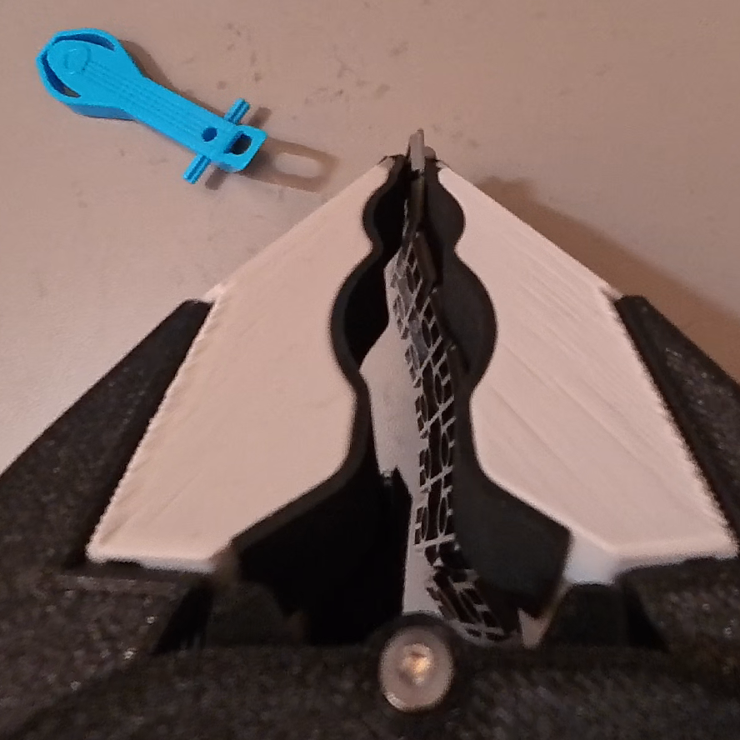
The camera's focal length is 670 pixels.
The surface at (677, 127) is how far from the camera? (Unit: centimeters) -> 15.6 centimeters.
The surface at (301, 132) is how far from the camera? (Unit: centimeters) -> 18.4 centimeters.
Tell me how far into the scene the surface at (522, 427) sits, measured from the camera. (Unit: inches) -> 3.1 inches.
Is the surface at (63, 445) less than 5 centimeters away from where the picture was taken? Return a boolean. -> False
